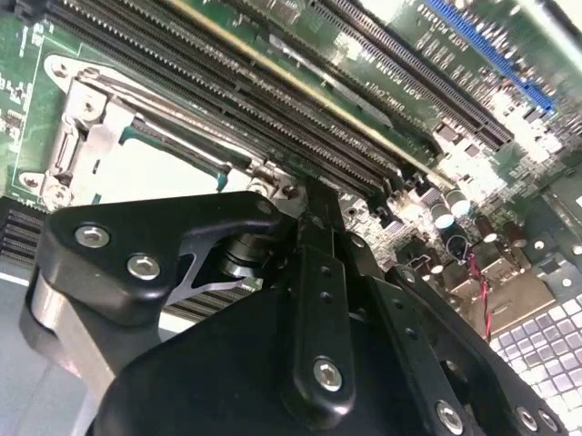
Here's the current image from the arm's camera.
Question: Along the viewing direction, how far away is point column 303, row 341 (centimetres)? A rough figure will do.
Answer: About 7 centimetres.

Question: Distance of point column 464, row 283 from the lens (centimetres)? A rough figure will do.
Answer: About 18 centimetres.

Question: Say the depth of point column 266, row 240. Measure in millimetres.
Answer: About 110 millimetres.

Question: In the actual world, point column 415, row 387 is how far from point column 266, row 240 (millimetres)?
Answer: About 59 millimetres.

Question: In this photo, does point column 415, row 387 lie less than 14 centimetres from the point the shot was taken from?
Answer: Yes.

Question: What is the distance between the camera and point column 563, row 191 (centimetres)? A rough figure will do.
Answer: About 15 centimetres.

